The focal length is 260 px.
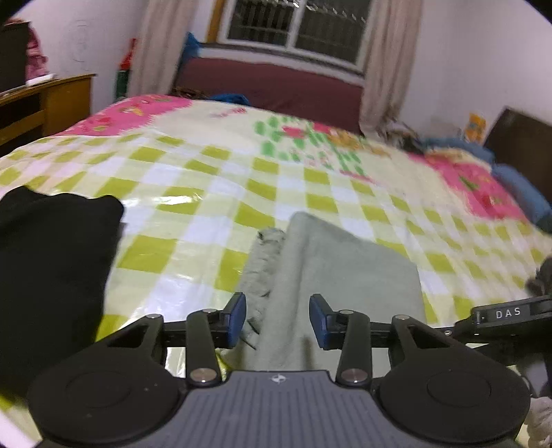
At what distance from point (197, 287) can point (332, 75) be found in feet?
7.281

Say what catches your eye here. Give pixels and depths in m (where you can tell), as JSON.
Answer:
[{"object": "wooden desk", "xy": [45, 103]}, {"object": "black garment", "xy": [52, 269]}, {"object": "grey-green pants", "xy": [345, 276]}, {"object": "bed", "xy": [214, 193], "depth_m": 0.363}]

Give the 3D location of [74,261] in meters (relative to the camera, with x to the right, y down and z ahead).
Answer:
(-0.194, 0.021, 0.188)

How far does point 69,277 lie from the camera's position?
0.176m

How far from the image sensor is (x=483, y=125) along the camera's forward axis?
1178 mm

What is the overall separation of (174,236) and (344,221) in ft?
0.892

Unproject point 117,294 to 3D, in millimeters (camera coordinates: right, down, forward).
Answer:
(-151, 52, 206)

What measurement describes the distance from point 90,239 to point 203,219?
0.143 metres

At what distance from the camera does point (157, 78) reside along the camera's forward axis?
5.474 ft

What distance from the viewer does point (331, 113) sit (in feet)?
6.195

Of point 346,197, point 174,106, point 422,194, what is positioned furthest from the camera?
point 174,106

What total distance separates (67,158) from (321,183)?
0.553 metres

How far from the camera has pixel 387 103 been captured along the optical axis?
71.59 inches

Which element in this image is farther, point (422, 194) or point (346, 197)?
point (422, 194)

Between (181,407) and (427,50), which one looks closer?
(181,407)

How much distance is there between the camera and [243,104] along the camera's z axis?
5.157ft

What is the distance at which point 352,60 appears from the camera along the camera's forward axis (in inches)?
73.87

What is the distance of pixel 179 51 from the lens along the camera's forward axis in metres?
1.595
